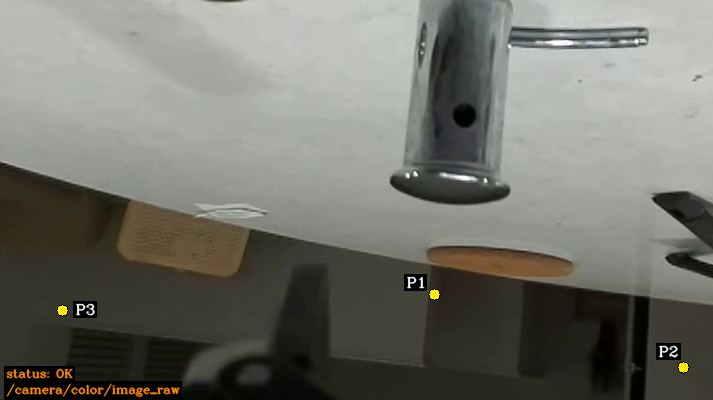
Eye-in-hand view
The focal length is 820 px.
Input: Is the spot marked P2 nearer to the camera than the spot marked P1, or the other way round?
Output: The spot marked P2.
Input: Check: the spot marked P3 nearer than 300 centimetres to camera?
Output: No.
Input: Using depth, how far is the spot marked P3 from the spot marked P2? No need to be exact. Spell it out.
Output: Four hundred seventeen centimetres.
